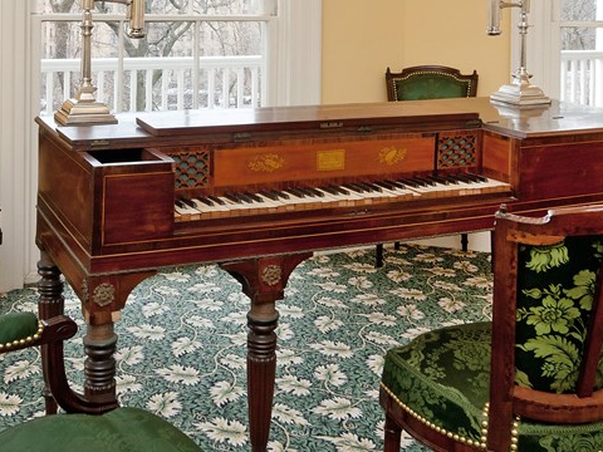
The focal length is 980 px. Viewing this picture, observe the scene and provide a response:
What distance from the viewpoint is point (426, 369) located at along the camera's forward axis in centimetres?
246

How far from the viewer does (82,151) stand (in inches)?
109

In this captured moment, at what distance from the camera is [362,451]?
10.8 ft

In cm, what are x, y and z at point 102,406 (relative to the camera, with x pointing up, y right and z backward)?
(-47, -51, -253)

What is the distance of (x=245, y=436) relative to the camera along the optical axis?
3.39 metres

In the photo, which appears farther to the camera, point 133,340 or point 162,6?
point 162,6

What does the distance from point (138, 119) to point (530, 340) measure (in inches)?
58.6

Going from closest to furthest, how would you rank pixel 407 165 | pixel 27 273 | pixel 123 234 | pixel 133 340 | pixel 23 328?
pixel 23 328, pixel 123 234, pixel 407 165, pixel 133 340, pixel 27 273

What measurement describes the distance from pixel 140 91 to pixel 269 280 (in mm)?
2841

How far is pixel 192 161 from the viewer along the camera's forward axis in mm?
2922

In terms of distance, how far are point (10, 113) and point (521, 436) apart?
349 cm

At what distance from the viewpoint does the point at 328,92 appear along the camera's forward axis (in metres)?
5.77

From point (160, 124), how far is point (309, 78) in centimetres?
285

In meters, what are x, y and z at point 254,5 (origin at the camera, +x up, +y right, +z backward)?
(1.27, -0.27, -5.66)

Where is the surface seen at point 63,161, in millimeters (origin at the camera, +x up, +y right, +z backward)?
(195, -716, -2941)

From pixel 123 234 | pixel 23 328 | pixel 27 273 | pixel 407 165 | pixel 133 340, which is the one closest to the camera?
pixel 23 328

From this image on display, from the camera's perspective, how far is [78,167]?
8.98 feet

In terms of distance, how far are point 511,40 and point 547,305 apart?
3.90m

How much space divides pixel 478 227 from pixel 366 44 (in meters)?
2.87

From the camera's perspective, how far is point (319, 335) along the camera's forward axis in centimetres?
443

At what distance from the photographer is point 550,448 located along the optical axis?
2.18 metres

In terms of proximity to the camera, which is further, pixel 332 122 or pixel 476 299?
pixel 476 299

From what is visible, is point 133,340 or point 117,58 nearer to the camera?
point 133,340
